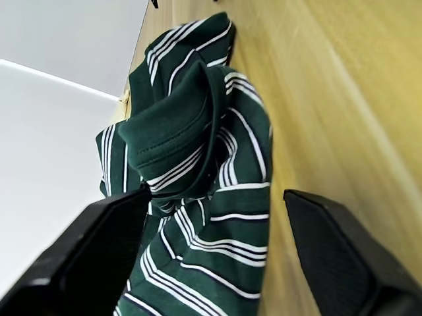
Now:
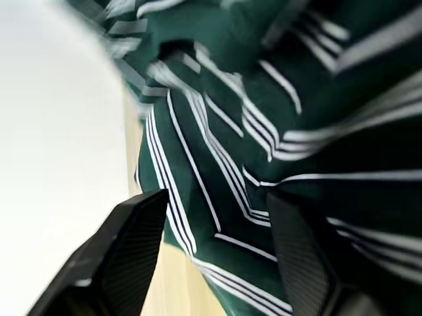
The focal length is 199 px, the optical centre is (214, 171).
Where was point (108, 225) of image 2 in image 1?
on the gripper
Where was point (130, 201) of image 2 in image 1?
on the gripper
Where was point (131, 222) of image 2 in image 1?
on the gripper
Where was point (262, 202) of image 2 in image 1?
on the gripper
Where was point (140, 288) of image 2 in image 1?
on the gripper
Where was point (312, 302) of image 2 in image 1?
on the gripper
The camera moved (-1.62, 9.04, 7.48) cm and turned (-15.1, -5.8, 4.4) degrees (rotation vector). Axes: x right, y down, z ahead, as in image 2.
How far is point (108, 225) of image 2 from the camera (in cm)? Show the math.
Match in image 1: it moves with the camera, so can't triangulate
Depth by eye ≈ 6.3 cm
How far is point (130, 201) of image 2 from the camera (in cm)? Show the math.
Match in image 1: it moves with the camera, so can't triangulate
Depth by eye ≈ 7.7 cm
